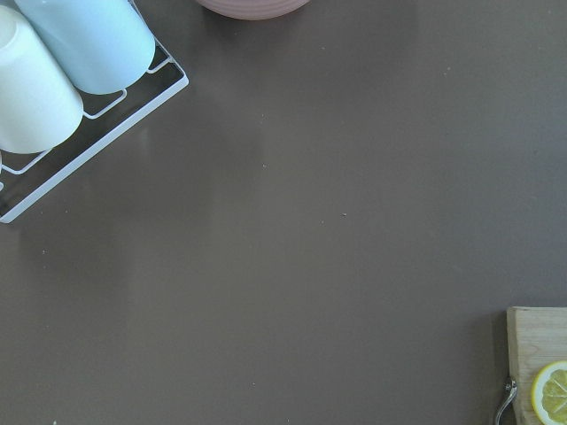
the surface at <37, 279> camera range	15 inches
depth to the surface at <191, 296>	15 inches
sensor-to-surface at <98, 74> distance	12 inches
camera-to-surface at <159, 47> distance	16 inches
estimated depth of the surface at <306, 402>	14 inches
